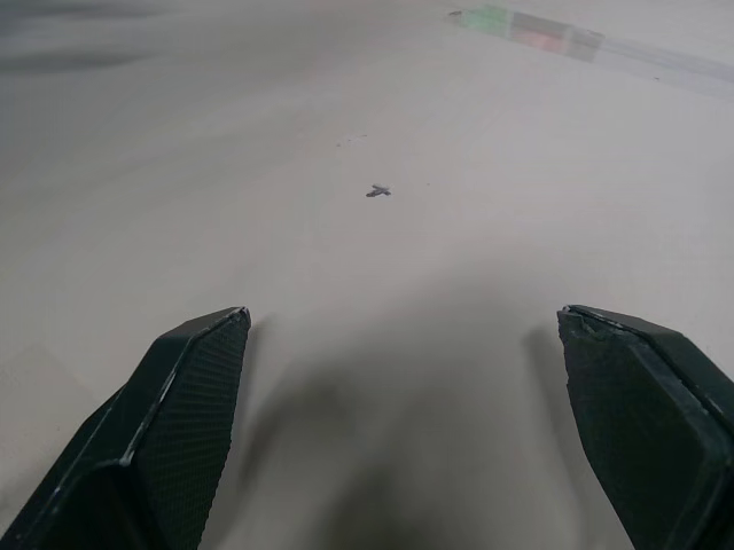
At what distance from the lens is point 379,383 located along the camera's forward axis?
4.49 inches

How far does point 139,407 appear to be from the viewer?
62mm

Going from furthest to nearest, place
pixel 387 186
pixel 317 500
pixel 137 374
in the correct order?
pixel 387 186 > pixel 317 500 > pixel 137 374

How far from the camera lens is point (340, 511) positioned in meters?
0.094

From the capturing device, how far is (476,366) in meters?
0.117

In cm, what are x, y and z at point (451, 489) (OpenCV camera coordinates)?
(2.0, 4.7, 9.7)

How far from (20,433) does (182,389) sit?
64mm

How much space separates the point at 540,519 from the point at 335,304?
73 millimetres

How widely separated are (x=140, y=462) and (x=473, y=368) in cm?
8.2

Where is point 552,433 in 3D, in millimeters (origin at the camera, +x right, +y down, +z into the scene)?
(45, 38, 105)

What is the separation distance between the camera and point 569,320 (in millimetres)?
93

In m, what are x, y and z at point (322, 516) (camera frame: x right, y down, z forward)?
(-0.008, 0.051, 0.093)

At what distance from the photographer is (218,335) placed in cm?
8.4

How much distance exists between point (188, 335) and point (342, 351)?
5.2 centimetres

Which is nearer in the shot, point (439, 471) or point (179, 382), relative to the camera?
point (179, 382)

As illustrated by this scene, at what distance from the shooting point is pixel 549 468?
0.099 meters

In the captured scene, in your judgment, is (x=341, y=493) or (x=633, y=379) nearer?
(x=633, y=379)

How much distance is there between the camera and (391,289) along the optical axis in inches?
5.31

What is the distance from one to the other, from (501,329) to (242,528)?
0.080m

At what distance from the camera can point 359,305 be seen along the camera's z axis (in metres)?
0.131

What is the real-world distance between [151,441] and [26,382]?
74 millimetres

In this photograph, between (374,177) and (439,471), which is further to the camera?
(374,177)

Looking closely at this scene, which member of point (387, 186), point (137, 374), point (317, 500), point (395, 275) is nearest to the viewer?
point (137, 374)
